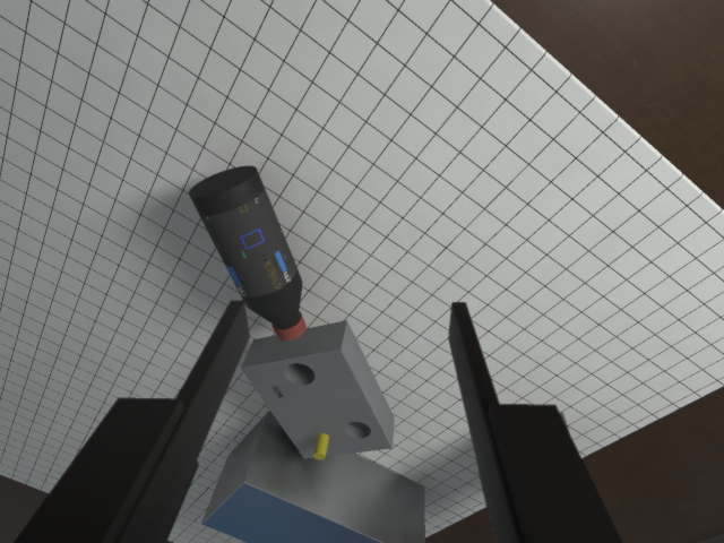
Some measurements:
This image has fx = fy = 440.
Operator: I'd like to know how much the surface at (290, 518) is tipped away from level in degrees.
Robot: 0
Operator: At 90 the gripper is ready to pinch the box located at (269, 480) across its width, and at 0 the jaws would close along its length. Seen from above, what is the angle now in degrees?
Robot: 34
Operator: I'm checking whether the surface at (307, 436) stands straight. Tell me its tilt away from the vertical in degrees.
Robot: 90
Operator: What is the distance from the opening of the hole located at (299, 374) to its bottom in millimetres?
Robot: 24
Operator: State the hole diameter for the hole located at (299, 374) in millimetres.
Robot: 32
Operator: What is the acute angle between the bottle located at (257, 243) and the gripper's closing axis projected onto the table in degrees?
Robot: 76
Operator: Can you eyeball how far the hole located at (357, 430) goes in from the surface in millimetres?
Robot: 13
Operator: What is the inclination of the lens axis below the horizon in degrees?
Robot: 55
